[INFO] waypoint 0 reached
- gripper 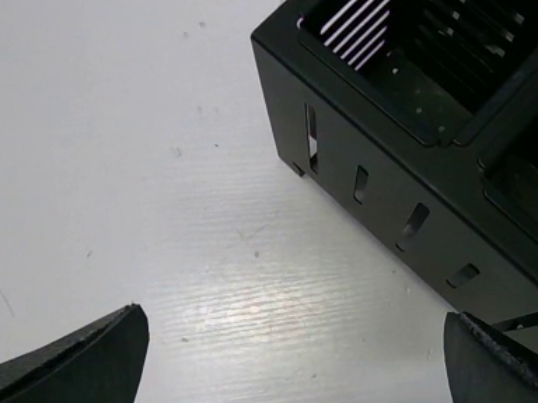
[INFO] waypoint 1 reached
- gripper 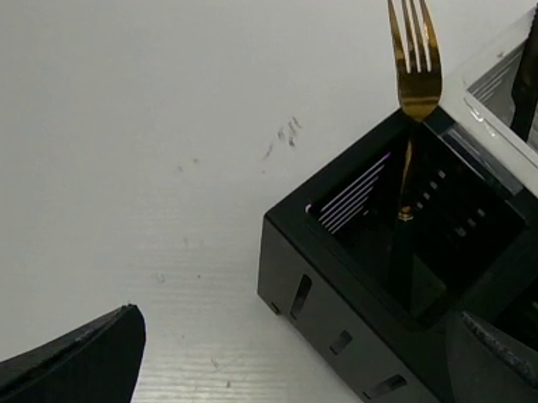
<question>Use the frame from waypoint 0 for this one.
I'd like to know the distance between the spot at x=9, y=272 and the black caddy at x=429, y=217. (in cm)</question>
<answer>25.9 cm</answer>
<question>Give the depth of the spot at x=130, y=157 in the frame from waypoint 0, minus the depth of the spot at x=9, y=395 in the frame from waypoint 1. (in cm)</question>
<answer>26.7 cm</answer>
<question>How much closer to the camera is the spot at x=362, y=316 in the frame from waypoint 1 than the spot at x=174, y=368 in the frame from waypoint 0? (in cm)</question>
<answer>8.8 cm</answer>
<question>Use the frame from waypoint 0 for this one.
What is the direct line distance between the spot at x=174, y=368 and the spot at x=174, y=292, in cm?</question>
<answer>4.4 cm</answer>
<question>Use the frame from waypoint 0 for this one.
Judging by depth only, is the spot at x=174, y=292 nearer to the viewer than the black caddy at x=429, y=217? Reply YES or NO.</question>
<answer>NO</answer>
